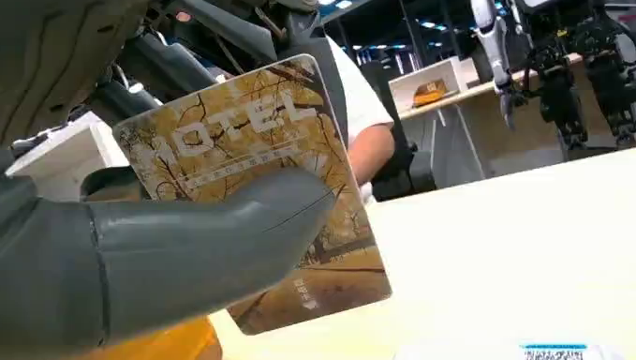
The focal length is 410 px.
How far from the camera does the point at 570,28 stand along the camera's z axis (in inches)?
68.85

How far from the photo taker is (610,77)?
5.668 feet

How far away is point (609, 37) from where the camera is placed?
5.453ft

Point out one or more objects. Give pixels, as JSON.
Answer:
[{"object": "golden-brown hotel card", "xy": [260, 135]}]

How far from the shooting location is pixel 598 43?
1685 millimetres

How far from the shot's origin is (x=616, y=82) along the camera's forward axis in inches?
68.02

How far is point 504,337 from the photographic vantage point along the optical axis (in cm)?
21.5

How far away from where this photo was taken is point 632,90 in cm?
171.6

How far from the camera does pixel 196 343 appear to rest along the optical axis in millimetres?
278
